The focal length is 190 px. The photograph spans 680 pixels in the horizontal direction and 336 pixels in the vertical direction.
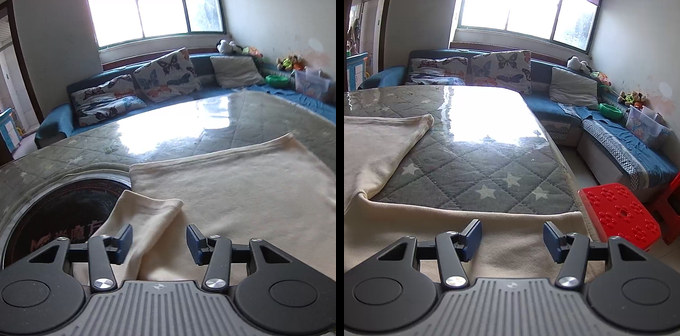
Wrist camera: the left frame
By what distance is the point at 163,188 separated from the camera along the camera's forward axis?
242mm

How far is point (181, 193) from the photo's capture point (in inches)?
9.05

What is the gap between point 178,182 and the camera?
24.8 cm

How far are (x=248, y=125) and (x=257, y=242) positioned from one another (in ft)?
1.055

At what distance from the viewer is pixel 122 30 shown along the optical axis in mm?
2080

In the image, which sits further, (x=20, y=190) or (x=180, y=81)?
(x=180, y=81)

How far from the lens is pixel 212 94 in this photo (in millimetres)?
1677

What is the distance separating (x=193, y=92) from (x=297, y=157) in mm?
1709

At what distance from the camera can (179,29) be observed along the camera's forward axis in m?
2.294

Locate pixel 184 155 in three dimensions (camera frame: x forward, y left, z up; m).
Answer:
(0.304, -0.026, 0.020)

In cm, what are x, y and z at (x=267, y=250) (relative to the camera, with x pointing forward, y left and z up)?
(8.1, -5.1, -4.1)

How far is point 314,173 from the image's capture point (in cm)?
21.5

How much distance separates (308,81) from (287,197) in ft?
6.308

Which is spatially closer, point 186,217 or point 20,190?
point 186,217

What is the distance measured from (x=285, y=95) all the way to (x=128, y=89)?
4.814ft

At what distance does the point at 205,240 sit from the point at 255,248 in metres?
0.032

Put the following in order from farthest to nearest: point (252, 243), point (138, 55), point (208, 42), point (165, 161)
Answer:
point (208, 42) → point (138, 55) → point (165, 161) → point (252, 243)

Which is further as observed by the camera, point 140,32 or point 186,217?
point 140,32

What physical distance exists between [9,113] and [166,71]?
274.1cm

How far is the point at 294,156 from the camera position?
0.831 ft

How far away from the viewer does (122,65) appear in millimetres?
1975

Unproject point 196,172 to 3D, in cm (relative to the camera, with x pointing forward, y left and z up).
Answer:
(25.9, -3.9, -0.6)

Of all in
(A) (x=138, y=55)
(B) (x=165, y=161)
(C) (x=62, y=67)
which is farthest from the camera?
(A) (x=138, y=55)
